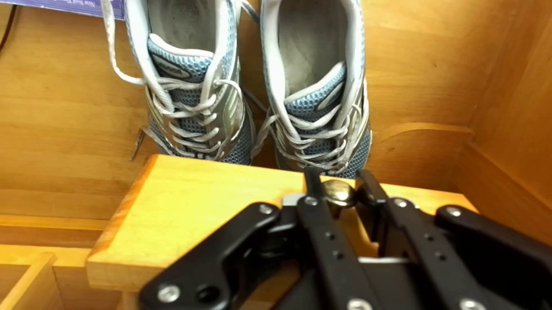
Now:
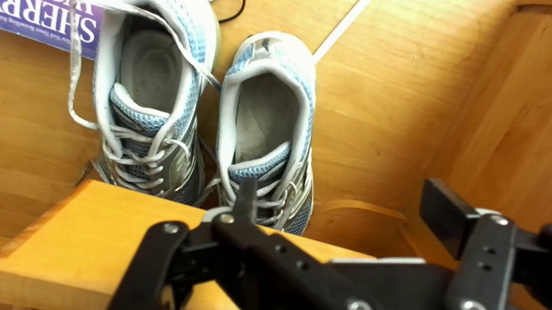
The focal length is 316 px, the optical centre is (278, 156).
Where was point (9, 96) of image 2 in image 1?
[50, 80]
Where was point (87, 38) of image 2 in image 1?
out of view
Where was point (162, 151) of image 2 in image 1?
[213, 96]
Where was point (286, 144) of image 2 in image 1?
[339, 64]
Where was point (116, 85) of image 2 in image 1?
[151, 35]
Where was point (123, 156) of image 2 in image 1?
[175, 109]
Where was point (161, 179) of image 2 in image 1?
[216, 128]
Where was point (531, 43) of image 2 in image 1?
out of view
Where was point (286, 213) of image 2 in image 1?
[349, 141]
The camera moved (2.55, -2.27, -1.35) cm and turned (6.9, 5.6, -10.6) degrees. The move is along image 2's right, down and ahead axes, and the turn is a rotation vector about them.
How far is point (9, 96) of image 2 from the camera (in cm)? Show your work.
Same point in image 1: (50, 80)
Lens distortion: small
Without the rotation = (50, 80) rotated by (-6.9, -5.6, 10.6) degrees = (23, 70)
Parallax in y = 70 - 96 = -26 px
Pixels from centre = 70 - 156 = -86 px
Depth = (focal length * move down - pixels from centre * move ahead) / parallax = (316 * (-2.27) - (-86) * (-1.35)) / (-26) = (-717.32 - 116.1) / (-26) = -833.42 / (-26) = 32.1 cm
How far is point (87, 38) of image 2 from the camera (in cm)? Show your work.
Same point in image 1: out of view, so can't triangulate
Estimated depth ~ 27.3 cm
